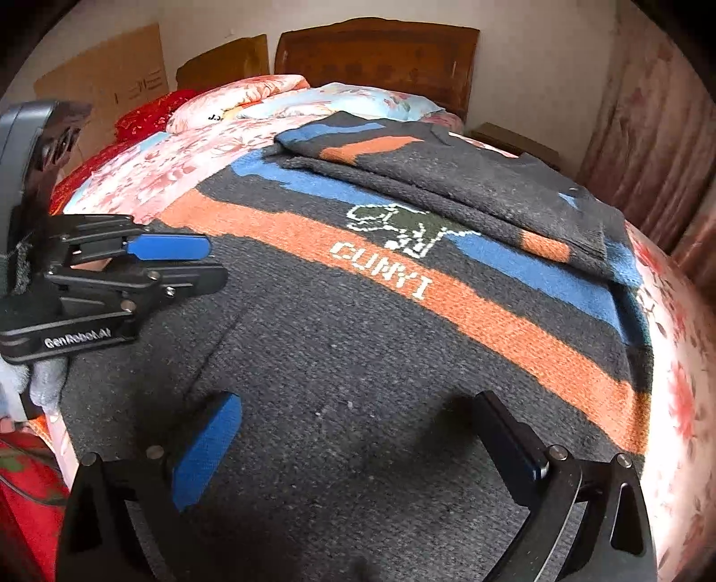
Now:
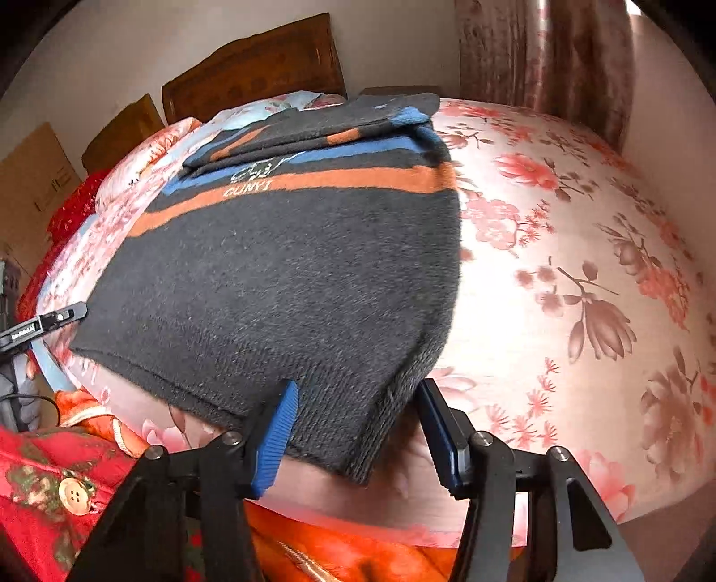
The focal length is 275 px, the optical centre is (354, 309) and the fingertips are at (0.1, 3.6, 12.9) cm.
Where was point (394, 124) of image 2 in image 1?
[614, 276]
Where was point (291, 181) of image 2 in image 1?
[467, 308]
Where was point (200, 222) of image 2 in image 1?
[277, 288]
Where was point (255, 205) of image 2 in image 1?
[396, 331]
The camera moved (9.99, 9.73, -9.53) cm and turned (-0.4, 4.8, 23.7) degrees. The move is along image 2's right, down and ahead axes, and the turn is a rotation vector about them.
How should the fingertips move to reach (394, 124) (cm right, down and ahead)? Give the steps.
In image 1: (614, 276)
Lens distortion: too large to triangulate
Estimated depth ≈ 23.3 cm
Right of the camera ≈ 4.1 cm
Down from the camera ≈ -19.0 cm
From the fingertips = (right, down, depth) - fingertips = (4.1, -19.0, 23.3) - (0.1, 3.6, 12.9) = (4.0, -22.6, 10.4) cm
Is that point where the fingertips would close? no
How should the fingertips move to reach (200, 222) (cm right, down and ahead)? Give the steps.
In image 1: (277, 288)
Lens distortion: too large to triangulate
Estimated depth ≈ 22.5 cm
Right of the camera ≈ -14.8 cm
Down from the camera ≈ -8.4 cm
From the fingertips = (right, down, depth) - fingertips = (-14.8, -8.4, 22.5) - (0.1, 3.6, 12.9) = (-14.9, -12.0, 9.6) cm
Is that point where the fingertips would close? no
